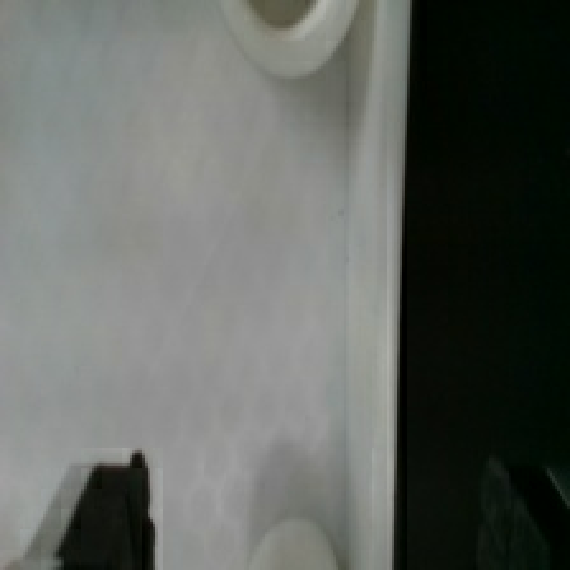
Q1. What's the range from the camera to the point at column 347, row 59 (centimeters)?
A1. 12.4 centimeters from the camera.

Q2. The point at column 209, row 413 — depth (centimeters)?
A2. 13.8 centimeters from the camera.

Q3. Determine whether the point at column 472, row 436 is positioned farther from the camera than the point at column 550, row 57. Write 1 for yes and 0 for no.
A3. 1

Q4. Tell me the distance between the camera and the point at column 288, row 319. Use centimeters.
A4. Approximately 13.6 centimeters.

Q5. Checking: how far is the point at column 380, row 77 from my camera right now (centimeters)?
A5. 12.1 centimeters from the camera.

Q6. Could you estimate how far the point at column 202, row 39 is from the camera (centimeters)?
A6. Its depth is about 11.8 centimeters.

